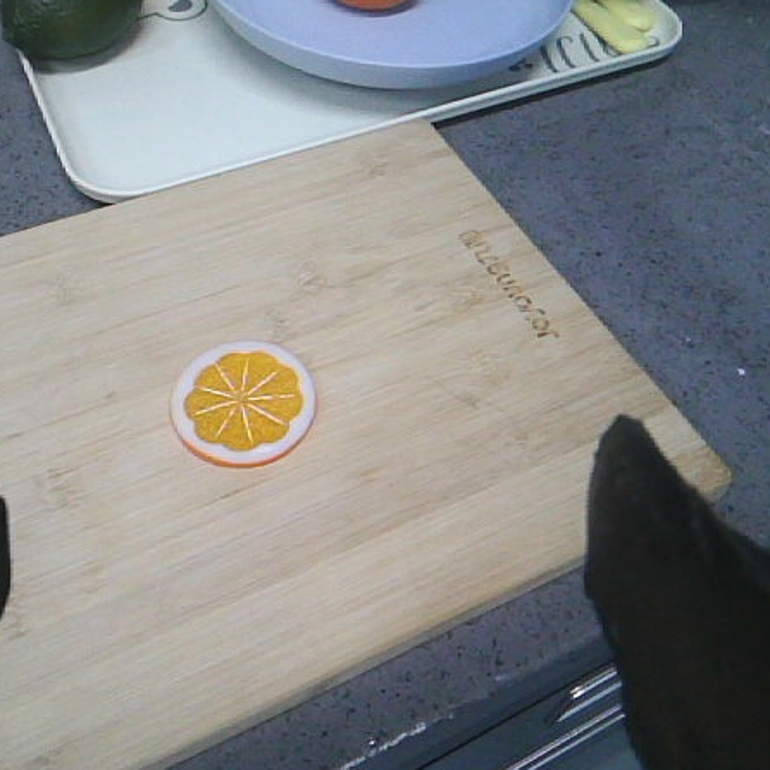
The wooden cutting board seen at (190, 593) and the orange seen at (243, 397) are 0.079 meters apart.
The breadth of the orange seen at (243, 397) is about 0.056 meters.
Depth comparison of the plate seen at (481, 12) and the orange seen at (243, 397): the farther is the plate.
